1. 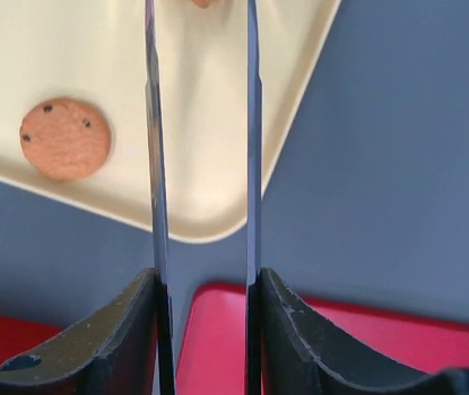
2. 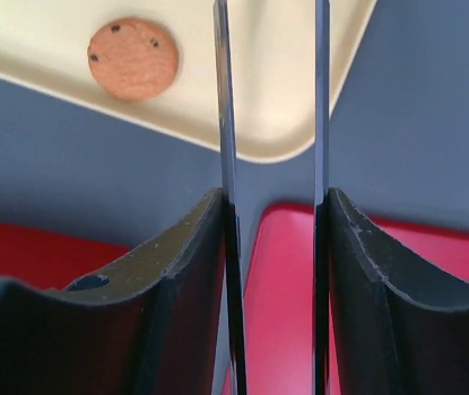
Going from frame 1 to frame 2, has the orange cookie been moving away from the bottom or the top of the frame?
the bottom
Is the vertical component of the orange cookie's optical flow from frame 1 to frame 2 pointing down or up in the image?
up
